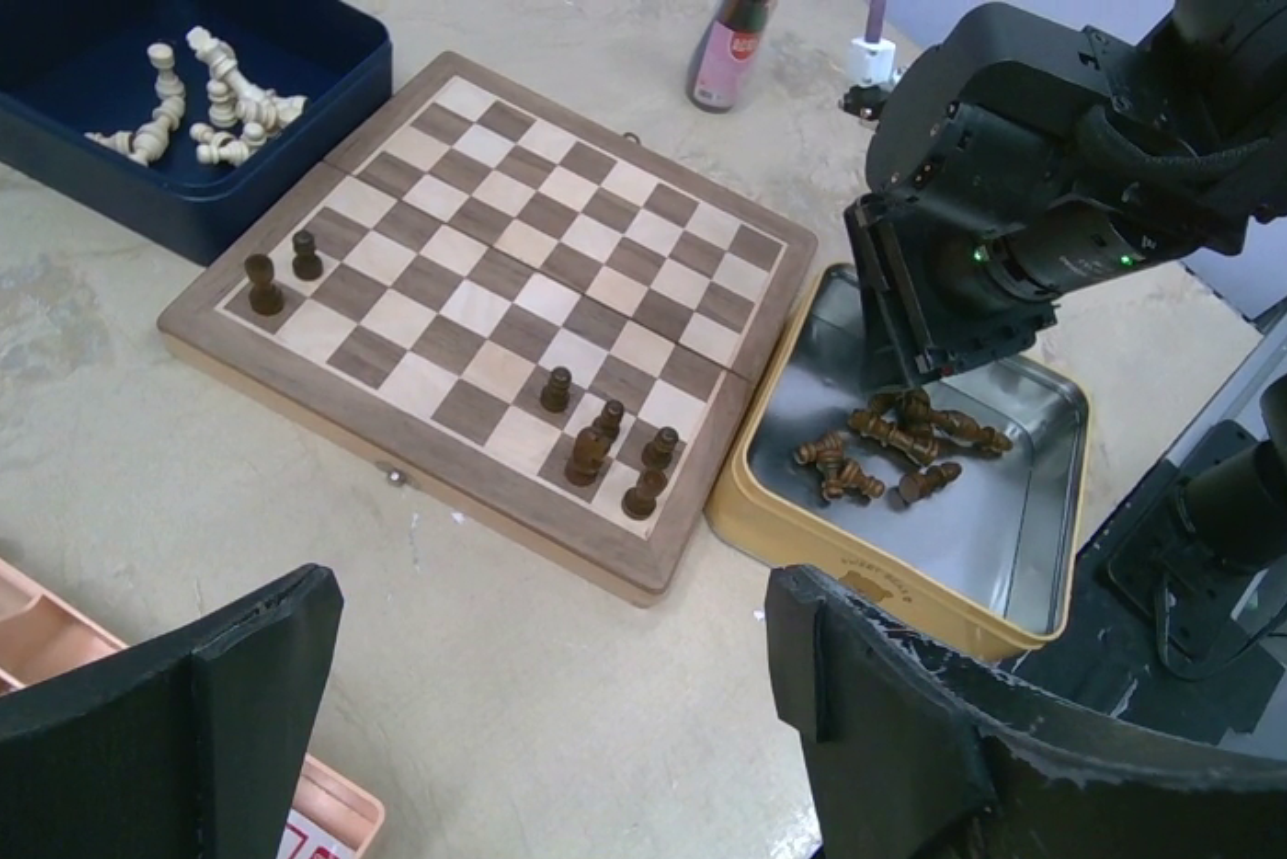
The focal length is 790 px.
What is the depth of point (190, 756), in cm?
9.3
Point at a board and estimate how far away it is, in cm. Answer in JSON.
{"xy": [530, 249], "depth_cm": 46.9}
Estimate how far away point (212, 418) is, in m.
0.40
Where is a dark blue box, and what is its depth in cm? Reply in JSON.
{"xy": [43, 72], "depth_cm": 47.5}
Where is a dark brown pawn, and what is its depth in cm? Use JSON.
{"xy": [258, 265], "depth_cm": 38.5}
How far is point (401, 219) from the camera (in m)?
0.46
